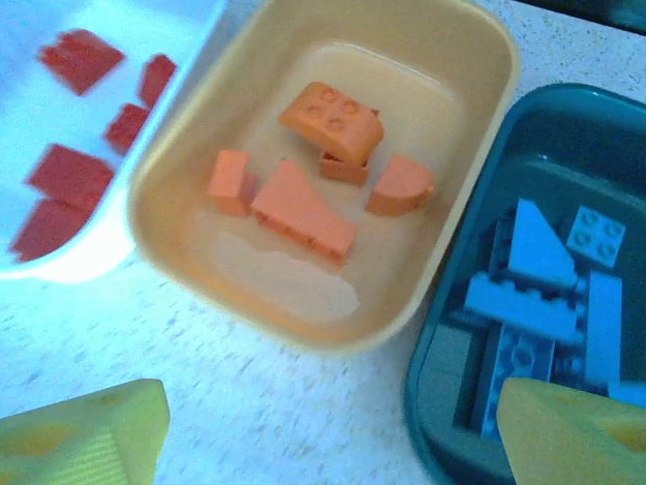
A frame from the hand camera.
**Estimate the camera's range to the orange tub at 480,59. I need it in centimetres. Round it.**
27 cm.

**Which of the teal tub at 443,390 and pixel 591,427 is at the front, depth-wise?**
Pixel 591,427.

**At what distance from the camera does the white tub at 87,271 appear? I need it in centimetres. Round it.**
24 cm.

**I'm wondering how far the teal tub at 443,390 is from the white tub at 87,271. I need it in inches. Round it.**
9 in.

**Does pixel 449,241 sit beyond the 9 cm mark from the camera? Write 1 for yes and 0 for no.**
1

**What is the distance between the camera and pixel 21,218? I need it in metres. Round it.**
0.27 m.

